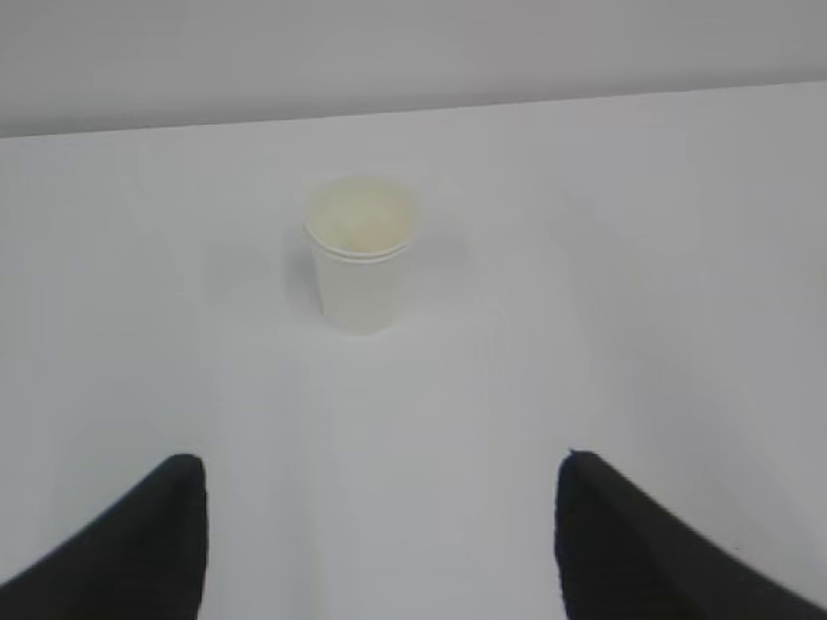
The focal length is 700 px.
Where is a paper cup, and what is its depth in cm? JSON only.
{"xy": [361, 218], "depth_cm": 44.5}
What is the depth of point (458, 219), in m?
0.543
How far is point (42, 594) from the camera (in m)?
0.077
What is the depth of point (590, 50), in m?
0.640
